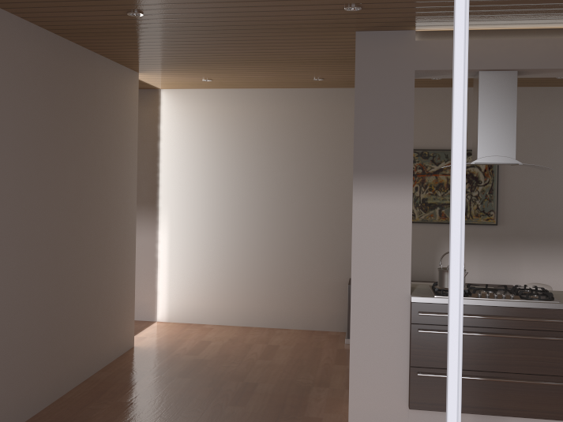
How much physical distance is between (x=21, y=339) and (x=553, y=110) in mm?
5731

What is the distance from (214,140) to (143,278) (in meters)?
1.80

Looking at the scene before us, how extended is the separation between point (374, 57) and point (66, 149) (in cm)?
237

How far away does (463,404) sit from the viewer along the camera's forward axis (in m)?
4.74

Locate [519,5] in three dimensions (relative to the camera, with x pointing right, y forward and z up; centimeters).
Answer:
(137, 408, 119)

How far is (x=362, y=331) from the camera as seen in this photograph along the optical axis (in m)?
4.88

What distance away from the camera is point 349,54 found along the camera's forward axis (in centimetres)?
569

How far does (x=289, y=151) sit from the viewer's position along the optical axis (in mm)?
7842

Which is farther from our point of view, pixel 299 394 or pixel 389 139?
pixel 299 394

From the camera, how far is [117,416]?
4.87m

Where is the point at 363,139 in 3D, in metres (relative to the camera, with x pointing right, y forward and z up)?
(0.56, 4.83, 0.49)

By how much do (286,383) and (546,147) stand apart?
3.84m

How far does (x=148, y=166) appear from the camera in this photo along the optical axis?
805cm

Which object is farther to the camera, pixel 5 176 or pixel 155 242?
pixel 155 242

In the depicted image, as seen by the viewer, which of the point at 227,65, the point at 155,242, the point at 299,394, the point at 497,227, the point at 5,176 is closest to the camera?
the point at 5,176

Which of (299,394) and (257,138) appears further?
(257,138)

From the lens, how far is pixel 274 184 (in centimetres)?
788

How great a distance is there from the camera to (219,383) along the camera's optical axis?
5.75 metres

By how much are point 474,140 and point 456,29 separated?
3692 millimetres

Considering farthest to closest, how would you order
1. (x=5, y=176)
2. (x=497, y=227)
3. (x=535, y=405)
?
(x=497, y=227) → (x=535, y=405) → (x=5, y=176)

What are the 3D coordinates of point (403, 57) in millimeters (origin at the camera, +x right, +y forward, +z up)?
(824, 4767, 1046)

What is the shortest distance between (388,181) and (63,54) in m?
2.55

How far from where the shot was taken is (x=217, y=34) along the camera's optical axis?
4.92 metres
